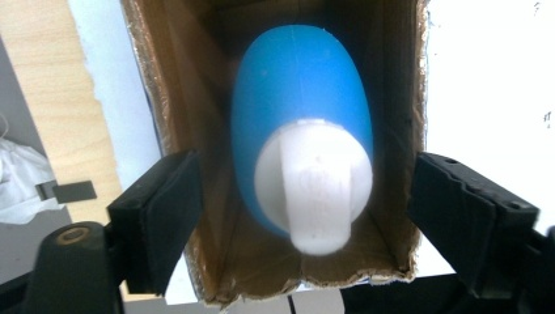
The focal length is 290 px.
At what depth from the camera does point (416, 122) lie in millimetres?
103

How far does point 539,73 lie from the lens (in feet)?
0.827

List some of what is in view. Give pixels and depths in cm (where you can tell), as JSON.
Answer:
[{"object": "blue bottle", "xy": [301, 123]}, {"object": "open cardboard box", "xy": [196, 84], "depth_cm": 14.7}, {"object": "white cap", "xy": [313, 185]}]

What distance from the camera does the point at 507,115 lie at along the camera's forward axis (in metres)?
0.262

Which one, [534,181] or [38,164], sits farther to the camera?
[38,164]

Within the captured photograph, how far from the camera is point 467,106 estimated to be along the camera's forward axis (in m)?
0.260

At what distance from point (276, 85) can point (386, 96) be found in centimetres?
6.0

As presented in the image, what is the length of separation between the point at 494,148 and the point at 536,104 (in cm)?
5.1

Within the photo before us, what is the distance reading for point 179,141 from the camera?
101 millimetres

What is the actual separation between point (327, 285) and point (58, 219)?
1.266 m

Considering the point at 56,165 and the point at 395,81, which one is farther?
the point at 56,165

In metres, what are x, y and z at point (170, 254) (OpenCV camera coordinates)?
(-0.028, 0.026, 0.075)

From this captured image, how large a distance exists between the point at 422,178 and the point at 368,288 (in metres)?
0.433

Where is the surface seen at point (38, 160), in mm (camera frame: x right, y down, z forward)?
(-834, 10, 983)

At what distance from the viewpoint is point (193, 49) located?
14.9cm

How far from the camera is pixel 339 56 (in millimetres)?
103

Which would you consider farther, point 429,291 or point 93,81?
point 429,291

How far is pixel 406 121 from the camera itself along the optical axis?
0.108 m
